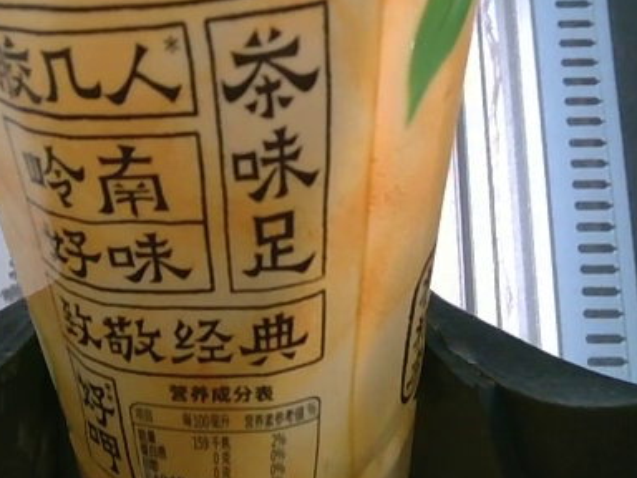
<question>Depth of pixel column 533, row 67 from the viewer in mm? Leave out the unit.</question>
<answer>359</answer>
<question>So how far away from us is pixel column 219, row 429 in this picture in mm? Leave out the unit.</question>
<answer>75</answer>
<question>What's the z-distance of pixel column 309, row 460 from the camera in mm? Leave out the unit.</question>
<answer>83</answer>
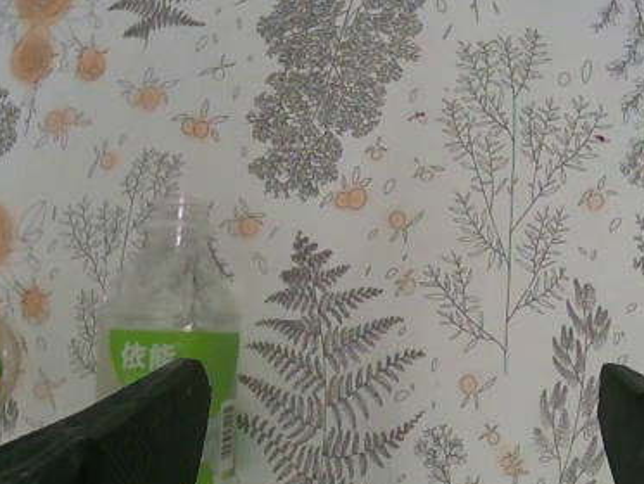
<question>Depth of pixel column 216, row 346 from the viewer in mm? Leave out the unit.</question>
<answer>319</answer>
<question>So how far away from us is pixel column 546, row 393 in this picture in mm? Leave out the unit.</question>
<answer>309</answer>
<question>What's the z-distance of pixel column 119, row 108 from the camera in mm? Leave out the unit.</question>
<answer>398</answer>
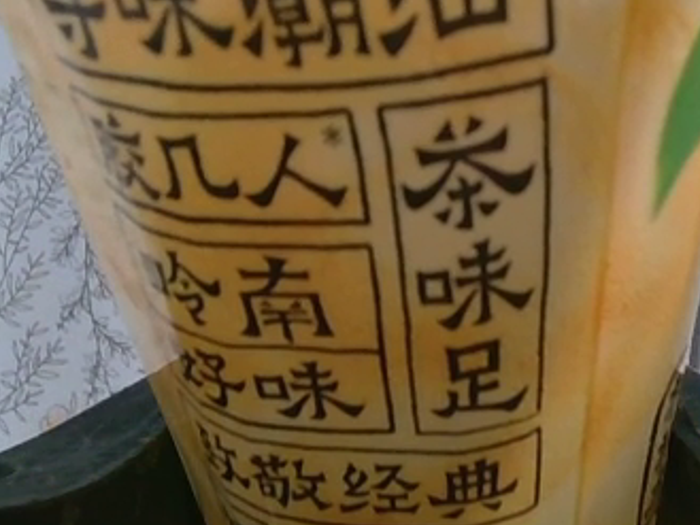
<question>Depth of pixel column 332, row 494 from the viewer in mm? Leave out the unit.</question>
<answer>77</answer>
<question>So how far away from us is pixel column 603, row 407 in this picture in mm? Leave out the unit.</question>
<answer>73</answer>
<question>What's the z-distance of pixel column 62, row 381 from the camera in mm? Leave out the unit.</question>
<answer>352</answer>
